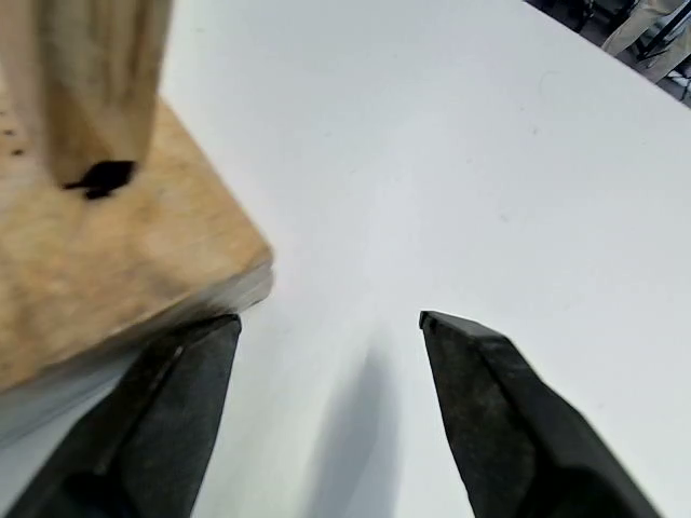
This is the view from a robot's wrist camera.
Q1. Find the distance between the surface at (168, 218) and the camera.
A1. Roughly 8.1 cm from the viewpoint.

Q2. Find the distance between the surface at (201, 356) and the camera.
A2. Roughly 7.4 cm from the viewpoint.

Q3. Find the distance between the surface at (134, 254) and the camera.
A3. Roughly 7.5 cm from the viewpoint.

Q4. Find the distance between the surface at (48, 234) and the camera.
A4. Roughly 7.2 cm from the viewpoint.

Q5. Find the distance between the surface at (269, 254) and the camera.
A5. Roughly 8.6 cm from the viewpoint.

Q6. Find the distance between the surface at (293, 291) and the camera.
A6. Roughly 11.6 cm from the viewpoint.

